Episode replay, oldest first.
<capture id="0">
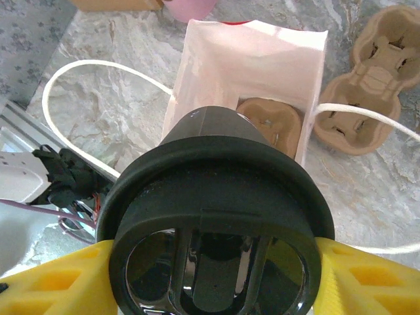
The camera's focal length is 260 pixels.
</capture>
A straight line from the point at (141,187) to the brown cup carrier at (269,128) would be 0.372 meters long.
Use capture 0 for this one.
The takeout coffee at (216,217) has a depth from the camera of 0.066 meters.
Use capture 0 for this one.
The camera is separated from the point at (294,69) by 0.268 meters.
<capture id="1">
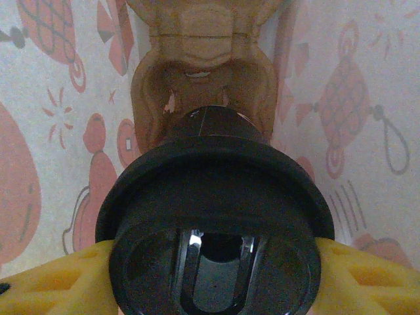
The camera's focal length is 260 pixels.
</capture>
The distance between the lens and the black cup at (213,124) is 0.122 meters.
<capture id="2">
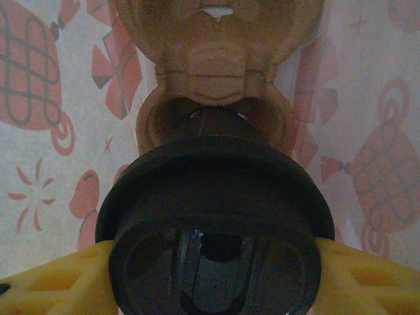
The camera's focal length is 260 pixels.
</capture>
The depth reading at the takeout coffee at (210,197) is 0.070 meters.
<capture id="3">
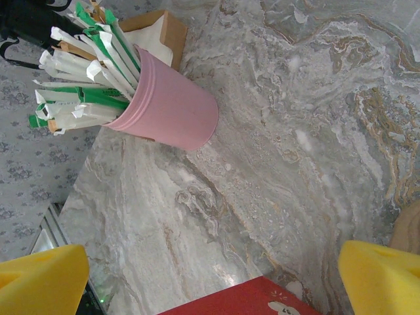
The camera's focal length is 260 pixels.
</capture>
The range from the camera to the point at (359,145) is 0.288 meters.
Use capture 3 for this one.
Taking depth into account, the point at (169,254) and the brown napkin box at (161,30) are 0.386 meters apart.
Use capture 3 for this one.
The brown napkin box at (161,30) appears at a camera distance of 0.452 meters.
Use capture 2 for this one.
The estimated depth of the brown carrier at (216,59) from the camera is 0.139 meters.
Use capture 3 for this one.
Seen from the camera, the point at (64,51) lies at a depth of 0.297 meters.
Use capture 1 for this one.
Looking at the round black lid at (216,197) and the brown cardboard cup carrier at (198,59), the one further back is the brown cardboard cup carrier.
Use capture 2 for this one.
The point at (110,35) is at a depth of 0.128 meters.
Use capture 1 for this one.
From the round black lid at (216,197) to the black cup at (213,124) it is 0.058 meters.
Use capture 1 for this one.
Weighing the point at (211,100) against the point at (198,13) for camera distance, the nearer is the point at (198,13).
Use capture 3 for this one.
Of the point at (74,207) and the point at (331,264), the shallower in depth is the point at (331,264).
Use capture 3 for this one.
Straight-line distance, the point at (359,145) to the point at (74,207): 0.601 meters.
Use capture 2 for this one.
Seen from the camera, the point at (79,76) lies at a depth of 0.108 meters.
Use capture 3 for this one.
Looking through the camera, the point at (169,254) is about 0.419 meters away.
